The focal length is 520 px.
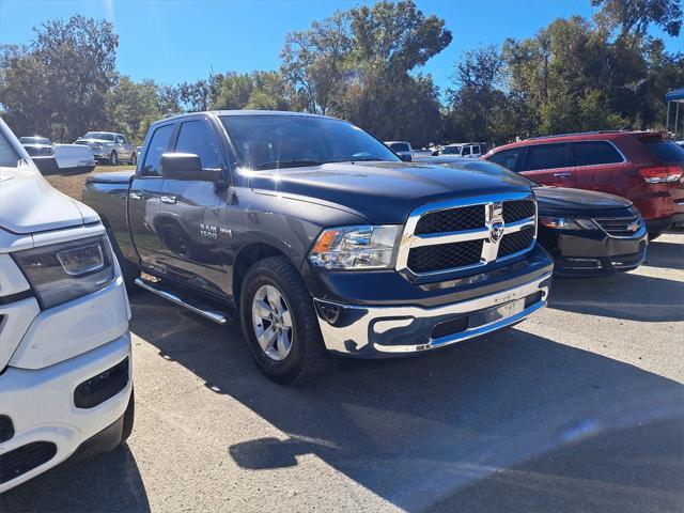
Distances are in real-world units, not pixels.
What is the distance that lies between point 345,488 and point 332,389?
3.34 feet

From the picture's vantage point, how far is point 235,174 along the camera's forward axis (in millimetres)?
3703

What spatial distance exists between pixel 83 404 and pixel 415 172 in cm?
239

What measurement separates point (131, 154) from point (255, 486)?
3022 centimetres

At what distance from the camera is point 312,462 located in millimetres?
2676

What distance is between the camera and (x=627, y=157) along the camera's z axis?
24.0 feet

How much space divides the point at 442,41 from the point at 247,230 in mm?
47361

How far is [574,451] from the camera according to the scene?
271cm

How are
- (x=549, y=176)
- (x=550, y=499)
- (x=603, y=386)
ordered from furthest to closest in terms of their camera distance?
(x=549, y=176) → (x=603, y=386) → (x=550, y=499)

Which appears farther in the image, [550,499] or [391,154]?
[391,154]

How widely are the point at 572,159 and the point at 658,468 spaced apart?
6.32 m

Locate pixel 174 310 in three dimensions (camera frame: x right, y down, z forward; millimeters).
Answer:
(-1727, 557, 5363)

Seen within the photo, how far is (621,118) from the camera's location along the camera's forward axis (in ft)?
112

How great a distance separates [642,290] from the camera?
570 centimetres

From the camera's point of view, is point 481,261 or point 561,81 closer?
point 481,261

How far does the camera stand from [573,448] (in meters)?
2.74

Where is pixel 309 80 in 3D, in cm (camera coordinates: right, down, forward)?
(-300, -1620, 4784)

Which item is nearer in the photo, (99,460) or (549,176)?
(99,460)

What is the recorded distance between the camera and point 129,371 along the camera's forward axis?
94.0 inches

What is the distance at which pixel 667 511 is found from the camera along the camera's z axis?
7.38 feet

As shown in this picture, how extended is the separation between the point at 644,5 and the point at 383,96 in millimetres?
19423

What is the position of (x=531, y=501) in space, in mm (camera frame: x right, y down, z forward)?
(853, 1103, 2336)

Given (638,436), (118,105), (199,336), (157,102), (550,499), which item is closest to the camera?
(550,499)
